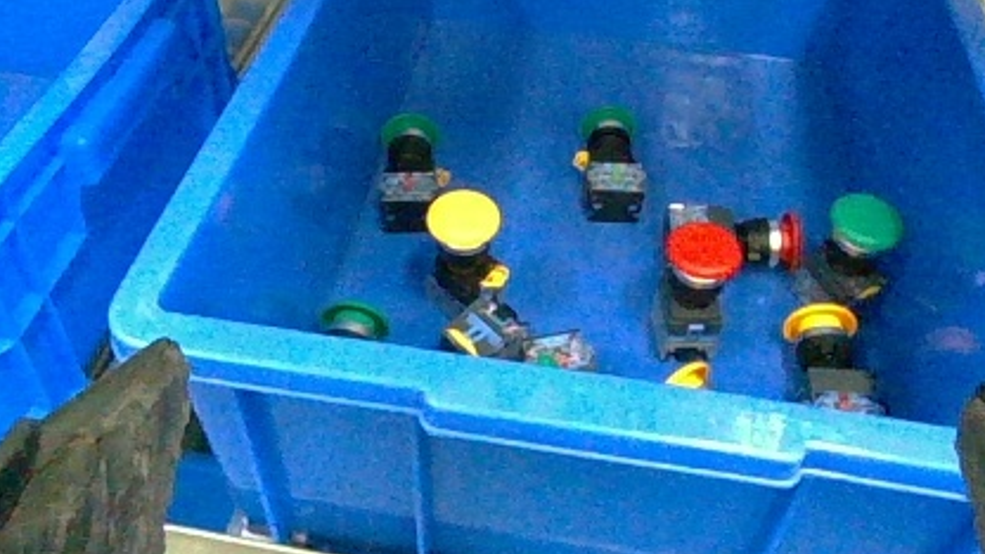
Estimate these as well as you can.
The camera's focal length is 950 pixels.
Asked which side of the yellow button located at column 462, row 216 the red button located at column 699, row 252 is on, which answer would be a lie, right or left? left
If the arms must not cross, with one working from the image's left and the other from its right, which object goes to the right arm, the red button located at column 699, row 252 or the yellow button located at column 462, row 216? the red button
